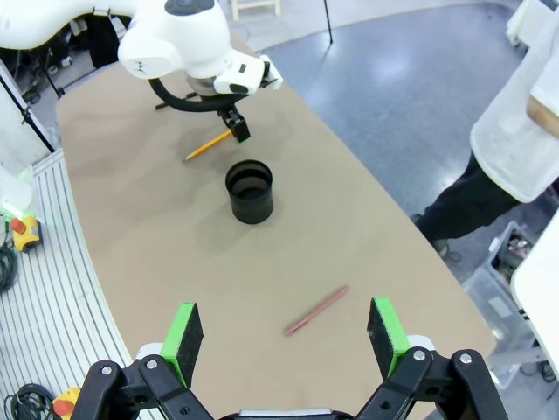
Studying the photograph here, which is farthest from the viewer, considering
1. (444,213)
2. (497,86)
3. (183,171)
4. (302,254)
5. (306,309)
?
(497,86)

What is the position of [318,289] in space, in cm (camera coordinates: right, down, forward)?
(6.9, 12.6, 55.5)

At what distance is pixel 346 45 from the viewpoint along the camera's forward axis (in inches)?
90.77

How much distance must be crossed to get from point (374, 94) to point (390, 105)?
145mm

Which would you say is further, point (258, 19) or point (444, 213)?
point (258, 19)

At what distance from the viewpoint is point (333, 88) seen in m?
2.07

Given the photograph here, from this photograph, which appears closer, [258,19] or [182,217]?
[182,217]

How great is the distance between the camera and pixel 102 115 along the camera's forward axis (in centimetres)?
74.0

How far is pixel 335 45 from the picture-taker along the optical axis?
2.31 meters

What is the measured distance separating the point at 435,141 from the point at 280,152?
1.63 metres

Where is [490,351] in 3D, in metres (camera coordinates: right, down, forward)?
(0.417, 0.262, 0.492)

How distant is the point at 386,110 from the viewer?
1.99 meters

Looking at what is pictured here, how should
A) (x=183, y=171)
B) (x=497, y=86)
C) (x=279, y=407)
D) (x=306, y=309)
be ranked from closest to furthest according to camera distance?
1. (x=279, y=407)
2. (x=306, y=309)
3. (x=183, y=171)
4. (x=497, y=86)

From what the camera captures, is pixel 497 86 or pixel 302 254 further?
pixel 497 86

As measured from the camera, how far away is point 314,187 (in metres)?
0.64

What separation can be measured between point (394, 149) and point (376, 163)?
0.589 ft

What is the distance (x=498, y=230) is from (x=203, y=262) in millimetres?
1798

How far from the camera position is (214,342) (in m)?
0.52

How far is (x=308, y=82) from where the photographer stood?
2093 mm

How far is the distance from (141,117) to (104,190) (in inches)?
8.53

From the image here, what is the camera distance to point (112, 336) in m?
0.63

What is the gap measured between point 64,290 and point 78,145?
376 mm

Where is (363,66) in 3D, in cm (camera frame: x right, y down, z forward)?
(64.3, -115.8, 218.9)
